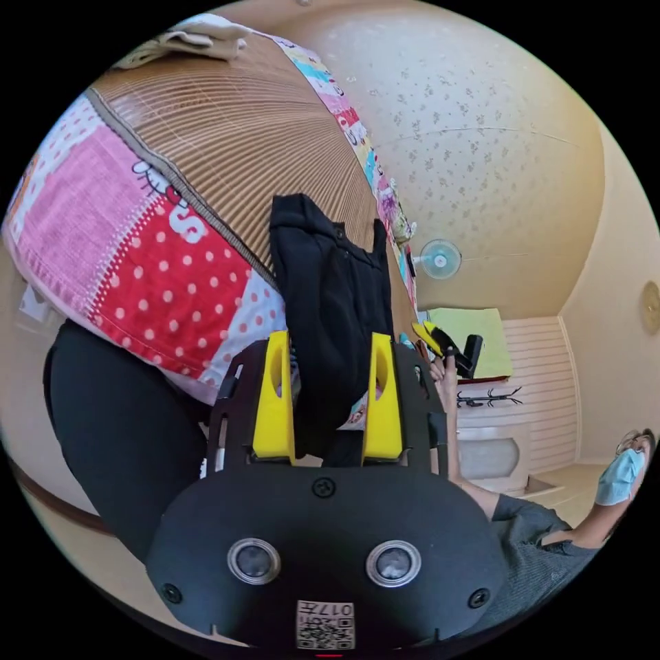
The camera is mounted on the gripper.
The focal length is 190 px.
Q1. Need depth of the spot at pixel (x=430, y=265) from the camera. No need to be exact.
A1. Depth: 175 cm.

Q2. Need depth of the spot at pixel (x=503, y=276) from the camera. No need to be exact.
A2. Depth: 187 cm.

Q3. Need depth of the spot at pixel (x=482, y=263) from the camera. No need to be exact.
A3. Depth: 184 cm.

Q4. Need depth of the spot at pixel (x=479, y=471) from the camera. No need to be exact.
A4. Depth: 194 cm.

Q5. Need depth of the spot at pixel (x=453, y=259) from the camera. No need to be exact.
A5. Depth: 159 cm.

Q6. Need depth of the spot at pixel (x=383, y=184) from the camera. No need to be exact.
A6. Depth: 124 cm.

